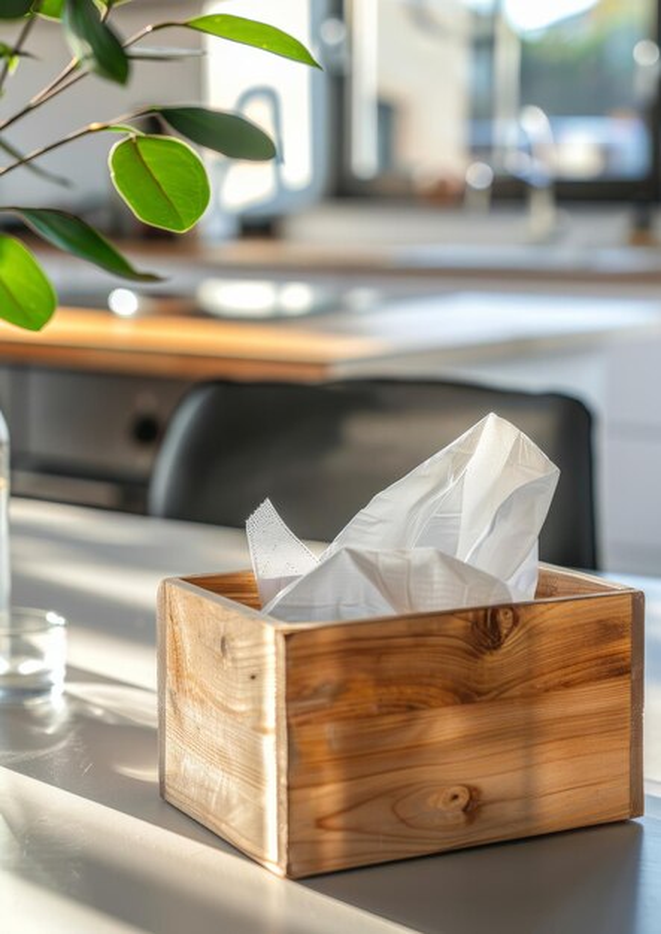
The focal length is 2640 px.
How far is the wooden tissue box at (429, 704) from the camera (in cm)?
103.8
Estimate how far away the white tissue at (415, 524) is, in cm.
108.4
